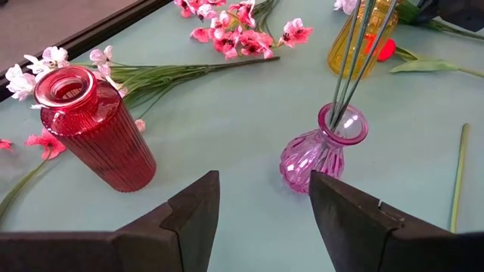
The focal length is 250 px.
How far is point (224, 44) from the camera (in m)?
0.340
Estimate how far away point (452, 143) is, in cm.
30.8
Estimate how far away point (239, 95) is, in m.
0.323
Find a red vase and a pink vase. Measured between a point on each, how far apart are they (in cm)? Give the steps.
Red vase: pixel (91, 125), depth ≈ 16.2 cm
Pink vase: pixel (325, 147), depth ≈ 19.4 cm
Difference in the image plane ≈ 16.7 cm
Depth difference = 19.4 - 16.2 = 3.2 cm
Straight-line distance = sqrt(difference in the image plane^2 + depth difference^2) = sqrt(16.7^2 + 3.2^2) = 17.0 cm
